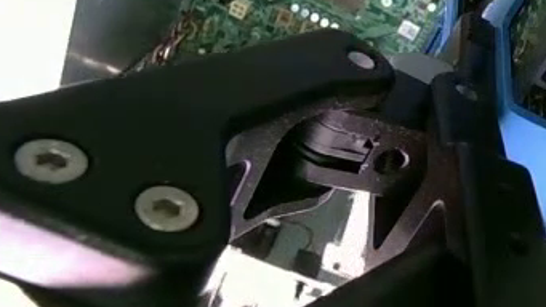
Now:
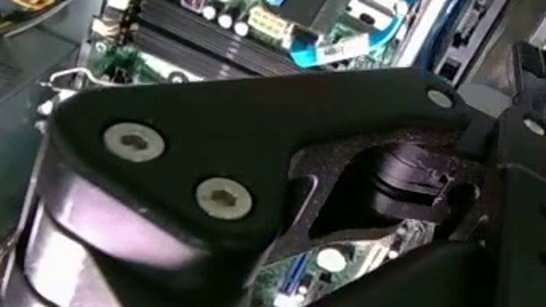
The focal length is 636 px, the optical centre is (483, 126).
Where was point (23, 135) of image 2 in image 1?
out of view
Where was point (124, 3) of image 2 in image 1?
out of view
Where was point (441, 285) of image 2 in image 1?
on the gripper
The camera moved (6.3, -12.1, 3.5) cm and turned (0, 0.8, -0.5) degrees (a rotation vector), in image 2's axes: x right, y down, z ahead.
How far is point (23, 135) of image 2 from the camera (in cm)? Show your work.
In image 1: out of view, so can't triangulate
Depth by eye ≈ 34.4 cm
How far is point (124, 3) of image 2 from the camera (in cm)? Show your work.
In image 1: out of view, so can't triangulate
Depth by eye ≈ 32.0 cm
